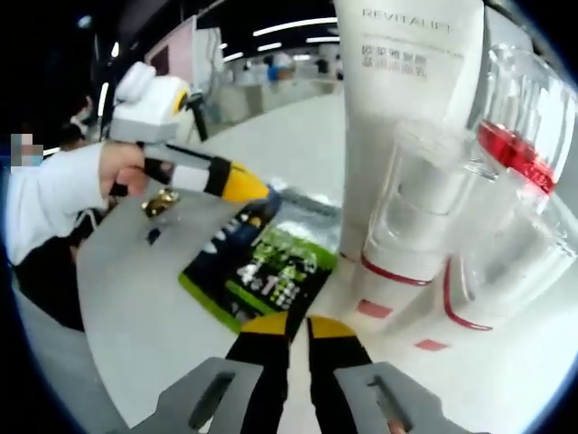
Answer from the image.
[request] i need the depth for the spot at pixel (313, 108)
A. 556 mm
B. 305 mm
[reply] A. 556 mm
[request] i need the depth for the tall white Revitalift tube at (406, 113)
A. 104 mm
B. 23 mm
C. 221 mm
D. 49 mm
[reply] D. 49 mm
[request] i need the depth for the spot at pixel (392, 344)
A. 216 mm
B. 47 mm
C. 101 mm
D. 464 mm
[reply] C. 101 mm
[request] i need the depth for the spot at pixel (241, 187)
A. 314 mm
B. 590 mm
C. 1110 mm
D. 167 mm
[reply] D. 167 mm
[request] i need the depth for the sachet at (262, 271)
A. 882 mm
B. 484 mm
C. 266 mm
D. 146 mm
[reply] D. 146 mm
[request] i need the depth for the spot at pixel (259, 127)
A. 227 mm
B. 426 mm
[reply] B. 426 mm
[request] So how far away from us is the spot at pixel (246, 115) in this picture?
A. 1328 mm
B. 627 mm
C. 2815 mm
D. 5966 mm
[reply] C. 2815 mm
